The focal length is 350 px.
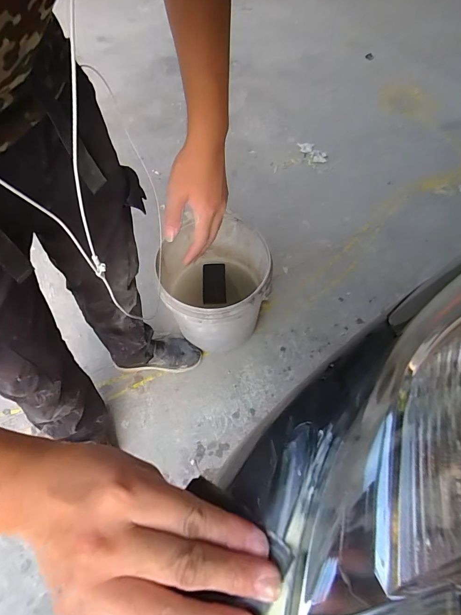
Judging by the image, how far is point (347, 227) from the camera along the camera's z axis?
4.262 feet

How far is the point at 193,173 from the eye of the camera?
40.7cm

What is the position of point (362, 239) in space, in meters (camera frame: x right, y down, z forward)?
(0.474, -0.251, 1.260)

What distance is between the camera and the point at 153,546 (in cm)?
18.8

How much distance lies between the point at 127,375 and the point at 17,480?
0.850 metres

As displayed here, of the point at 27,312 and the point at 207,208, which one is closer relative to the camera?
the point at 207,208

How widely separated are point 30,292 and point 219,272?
594mm

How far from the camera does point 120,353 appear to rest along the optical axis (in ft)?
3.103

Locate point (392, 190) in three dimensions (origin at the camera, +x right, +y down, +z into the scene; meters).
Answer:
(0.615, -0.449, 1.322)

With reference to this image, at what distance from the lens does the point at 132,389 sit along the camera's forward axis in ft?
3.379

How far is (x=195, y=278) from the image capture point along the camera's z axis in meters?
1.041

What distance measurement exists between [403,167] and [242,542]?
170.0 centimetres

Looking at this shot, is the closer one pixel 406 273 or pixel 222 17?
pixel 222 17

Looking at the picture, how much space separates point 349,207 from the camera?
4.367ft

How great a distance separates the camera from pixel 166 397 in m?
1.030

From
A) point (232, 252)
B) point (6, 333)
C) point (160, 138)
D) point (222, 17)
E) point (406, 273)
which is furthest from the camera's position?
point (160, 138)

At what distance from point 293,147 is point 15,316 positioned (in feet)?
4.350

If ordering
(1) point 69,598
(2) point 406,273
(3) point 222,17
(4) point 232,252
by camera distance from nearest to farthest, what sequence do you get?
(1) point 69,598, (3) point 222,17, (4) point 232,252, (2) point 406,273

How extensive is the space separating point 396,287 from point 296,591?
105.7 cm

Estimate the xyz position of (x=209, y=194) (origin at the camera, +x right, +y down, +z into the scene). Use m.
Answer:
(-0.026, -0.140, 0.413)

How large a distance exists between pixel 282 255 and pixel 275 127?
26.32 inches

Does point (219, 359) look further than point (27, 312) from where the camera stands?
Yes

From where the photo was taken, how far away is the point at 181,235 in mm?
986
